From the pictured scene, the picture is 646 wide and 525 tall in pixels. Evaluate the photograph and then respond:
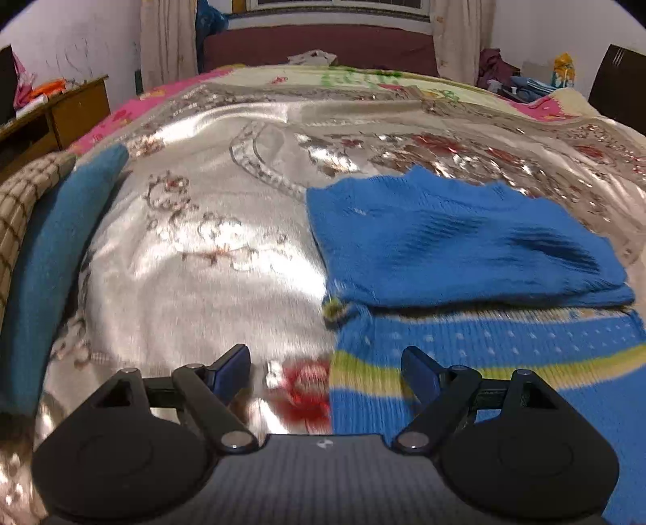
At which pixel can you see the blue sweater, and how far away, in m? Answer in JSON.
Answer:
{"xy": [456, 238], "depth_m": 0.228}

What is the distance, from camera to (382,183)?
299 mm

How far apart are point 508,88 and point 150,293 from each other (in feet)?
6.700

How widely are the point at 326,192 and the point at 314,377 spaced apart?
16.6 centimetres

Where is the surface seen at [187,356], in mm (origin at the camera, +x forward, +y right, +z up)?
(159, -79, -44)

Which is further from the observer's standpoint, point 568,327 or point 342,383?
point 568,327

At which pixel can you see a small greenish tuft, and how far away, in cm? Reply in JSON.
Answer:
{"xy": [335, 309], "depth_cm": 18.4}

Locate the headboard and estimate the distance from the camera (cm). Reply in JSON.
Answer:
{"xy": [319, 45], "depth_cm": 150.0}

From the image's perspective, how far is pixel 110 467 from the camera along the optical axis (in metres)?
0.041

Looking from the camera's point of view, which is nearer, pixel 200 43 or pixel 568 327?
pixel 568 327

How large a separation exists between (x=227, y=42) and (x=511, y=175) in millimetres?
2127

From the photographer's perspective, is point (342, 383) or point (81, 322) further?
point (81, 322)

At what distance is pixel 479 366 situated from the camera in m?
0.165

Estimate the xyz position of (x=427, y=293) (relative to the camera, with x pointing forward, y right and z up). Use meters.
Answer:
(0.191, 0.068, -0.008)

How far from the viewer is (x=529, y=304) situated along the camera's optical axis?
197 mm

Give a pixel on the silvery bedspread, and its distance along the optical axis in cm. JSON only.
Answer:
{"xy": [194, 259], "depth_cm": 22.0}

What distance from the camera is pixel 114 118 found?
0.595 m

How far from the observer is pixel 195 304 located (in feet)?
0.620

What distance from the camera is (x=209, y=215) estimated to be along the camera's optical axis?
24.7cm

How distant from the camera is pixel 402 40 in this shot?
4.737ft

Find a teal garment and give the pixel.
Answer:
[57, 250]

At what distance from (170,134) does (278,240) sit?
1.095 feet
